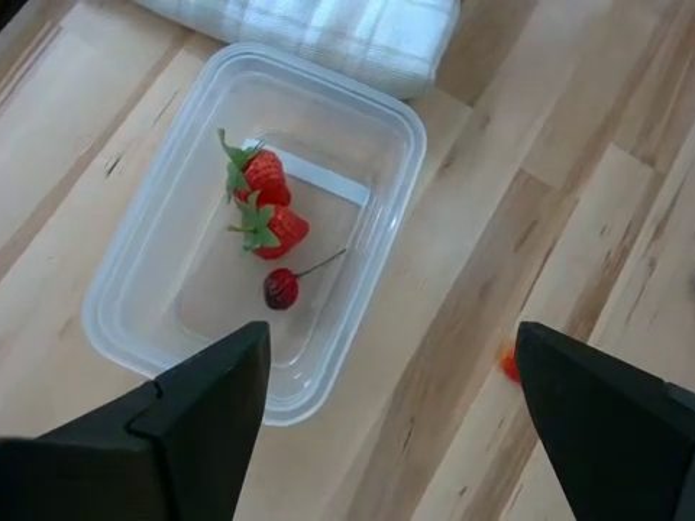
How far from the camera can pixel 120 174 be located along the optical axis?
0.284 m

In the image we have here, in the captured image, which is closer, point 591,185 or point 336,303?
point 336,303

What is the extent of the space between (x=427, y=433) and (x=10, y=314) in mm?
245

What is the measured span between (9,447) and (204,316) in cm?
24.2

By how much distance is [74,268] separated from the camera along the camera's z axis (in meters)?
0.273

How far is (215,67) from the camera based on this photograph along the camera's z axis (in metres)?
0.245

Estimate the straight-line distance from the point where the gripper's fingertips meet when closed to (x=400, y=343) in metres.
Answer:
0.170

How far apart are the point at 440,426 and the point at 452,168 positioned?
0.157 m

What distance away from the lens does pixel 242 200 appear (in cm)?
25.9

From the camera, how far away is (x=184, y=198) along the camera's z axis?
28.3 cm

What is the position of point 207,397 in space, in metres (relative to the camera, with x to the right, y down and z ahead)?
(-0.021, 0.021, 0.071)

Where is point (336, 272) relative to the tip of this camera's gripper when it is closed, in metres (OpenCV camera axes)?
(-0.019, -0.013, 0.171)

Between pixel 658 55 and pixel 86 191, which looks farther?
pixel 658 55

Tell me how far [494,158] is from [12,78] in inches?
11.92

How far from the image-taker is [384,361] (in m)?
0.273

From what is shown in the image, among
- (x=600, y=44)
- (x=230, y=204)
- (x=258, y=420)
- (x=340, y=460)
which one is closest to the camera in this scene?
(x=258, y=420)

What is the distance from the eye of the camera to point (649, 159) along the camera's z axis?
0.305m

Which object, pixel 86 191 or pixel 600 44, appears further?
pixel 600 44

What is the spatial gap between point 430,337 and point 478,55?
0.191m

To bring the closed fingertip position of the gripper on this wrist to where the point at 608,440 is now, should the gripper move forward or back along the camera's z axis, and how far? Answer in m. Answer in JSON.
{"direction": "back", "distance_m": 0.036}

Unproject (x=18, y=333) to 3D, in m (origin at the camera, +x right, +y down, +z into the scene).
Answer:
(-0.184, 0.041, 0.265)

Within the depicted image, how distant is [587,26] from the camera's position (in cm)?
32.1

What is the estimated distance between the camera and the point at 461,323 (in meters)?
0.279

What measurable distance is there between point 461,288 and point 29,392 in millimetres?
251

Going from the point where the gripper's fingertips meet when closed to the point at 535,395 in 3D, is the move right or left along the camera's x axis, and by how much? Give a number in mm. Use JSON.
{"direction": "right", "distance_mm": 26}

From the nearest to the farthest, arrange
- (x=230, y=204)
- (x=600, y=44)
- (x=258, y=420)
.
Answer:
(x=258, y=420)
(x=230, y=204)
(x=600, y=44)

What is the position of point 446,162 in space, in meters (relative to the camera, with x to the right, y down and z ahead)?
(0.063, -0.062, 0.297)
